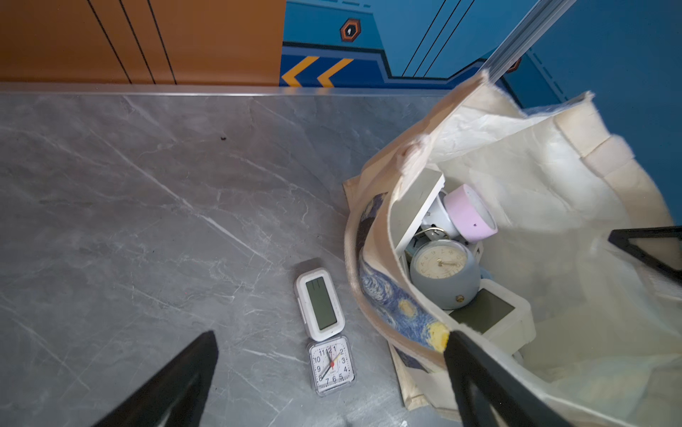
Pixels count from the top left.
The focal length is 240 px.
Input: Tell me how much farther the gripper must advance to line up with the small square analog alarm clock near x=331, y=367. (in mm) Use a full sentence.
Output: The axial distance from the jaws to the small square analog alarm clock near x=331, y=367 is 135 millimeters.
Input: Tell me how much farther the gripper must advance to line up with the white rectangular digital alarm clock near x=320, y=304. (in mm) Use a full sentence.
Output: The axial distance from the jaws to the white rectangular digital alarm clock near x=320, y=304 is 188 millimeters.
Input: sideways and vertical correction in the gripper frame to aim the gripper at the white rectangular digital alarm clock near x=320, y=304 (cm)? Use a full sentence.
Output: The alignment correction needed for the white rectangular digital alarm clock near x=320, y=304 in the gripper's own frame is 1.9 centimeters to the left and 18.2 centimeters down.
